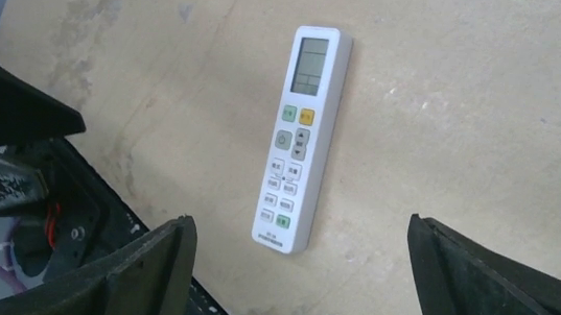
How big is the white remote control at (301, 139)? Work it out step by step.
Real span ≈ 14.7 cm
Opposite edges: (277, 249), (326, 28)
Span in pixels = √((326 − 277)² + (249 − 28)²) = 226 px
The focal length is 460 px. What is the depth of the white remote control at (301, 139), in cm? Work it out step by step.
Distance from the camera = focal length × real span / span in pixels = 460 × 14.7 / 226 = 29.9 cm
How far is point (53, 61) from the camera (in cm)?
50.7
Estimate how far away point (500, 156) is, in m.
0.246
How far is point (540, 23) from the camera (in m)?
0.242
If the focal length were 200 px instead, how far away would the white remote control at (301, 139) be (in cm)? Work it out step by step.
Distance from the camera = focal length × real span / span in pixels = 200 × 14.7 / 226 = 13.0 cm
